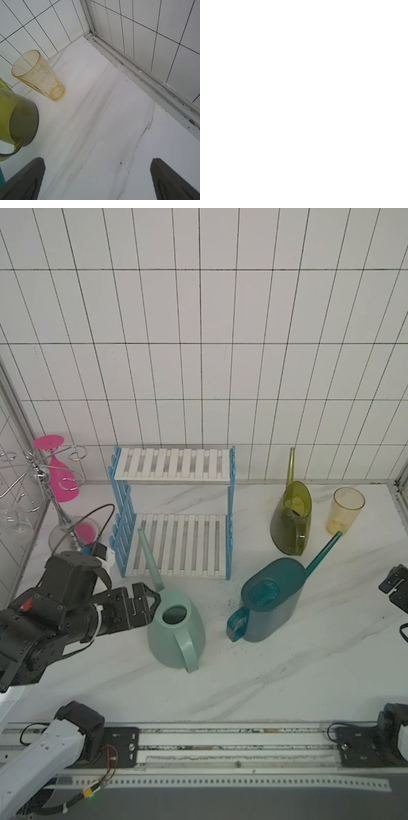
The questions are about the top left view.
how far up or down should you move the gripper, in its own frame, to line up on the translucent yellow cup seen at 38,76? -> In the gripper's frame, the translucent yellow cup seen at 38,76 sits relative to its pointing line, up or down, at 13 mm up.
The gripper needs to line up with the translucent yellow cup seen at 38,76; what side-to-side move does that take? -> In the left-right direction, the translucent yellow cup seen at 38,76 is displaced from the claw by 151 mm left.
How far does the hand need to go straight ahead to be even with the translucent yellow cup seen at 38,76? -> To be level with the translucent yellow cup seen at 38,76, the gripper must still advance 210 mm.
